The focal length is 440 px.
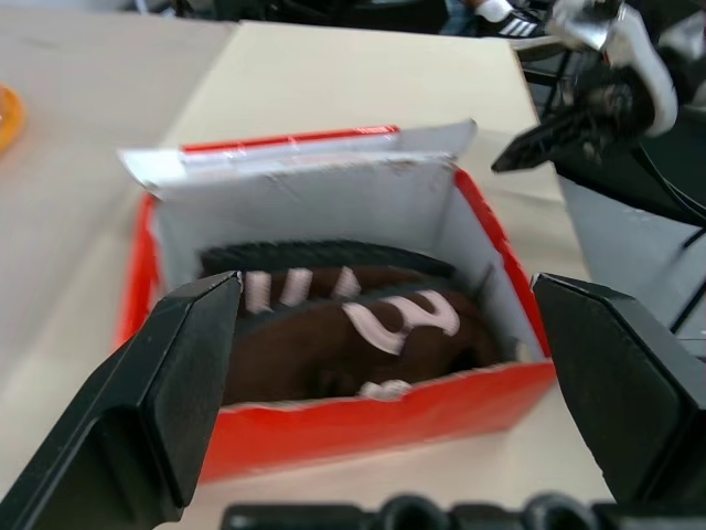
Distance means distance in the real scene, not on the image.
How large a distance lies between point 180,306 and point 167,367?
0.045 ft

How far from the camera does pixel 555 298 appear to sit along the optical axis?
0.092 m

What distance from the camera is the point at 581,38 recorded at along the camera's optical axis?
0.287m

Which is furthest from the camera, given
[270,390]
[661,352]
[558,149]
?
[558,149]

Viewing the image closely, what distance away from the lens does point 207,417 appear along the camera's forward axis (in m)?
0.078

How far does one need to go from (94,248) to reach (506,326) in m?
0.303

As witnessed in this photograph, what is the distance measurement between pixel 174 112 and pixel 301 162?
0.275 metres

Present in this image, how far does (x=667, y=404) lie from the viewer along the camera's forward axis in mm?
61

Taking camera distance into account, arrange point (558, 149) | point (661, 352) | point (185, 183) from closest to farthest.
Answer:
1. point (661, 352)
2. point (185, 183)
3. point (558, 149)

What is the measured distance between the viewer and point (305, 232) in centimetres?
29.0

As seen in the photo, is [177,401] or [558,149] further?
[558,149]

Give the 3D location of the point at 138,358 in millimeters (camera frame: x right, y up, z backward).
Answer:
(-32, -14, -64)

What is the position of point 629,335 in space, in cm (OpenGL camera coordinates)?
(4.5, -1.1, -6.9)

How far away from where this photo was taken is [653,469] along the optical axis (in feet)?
0.210

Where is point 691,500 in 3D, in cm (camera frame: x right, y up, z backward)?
(4.8, -3.3, -6.0)

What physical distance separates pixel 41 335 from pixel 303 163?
0.208 metres

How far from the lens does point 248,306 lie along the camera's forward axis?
0.233 metres

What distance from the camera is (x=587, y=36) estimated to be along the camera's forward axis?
284 millimetres

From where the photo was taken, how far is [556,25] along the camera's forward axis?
298 millimetres

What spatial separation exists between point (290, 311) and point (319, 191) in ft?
0.311

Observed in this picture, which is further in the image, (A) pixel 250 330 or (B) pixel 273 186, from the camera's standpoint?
(B) pixel 273 186

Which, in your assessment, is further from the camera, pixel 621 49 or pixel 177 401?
pixel 621 49

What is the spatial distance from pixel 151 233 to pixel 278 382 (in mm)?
115
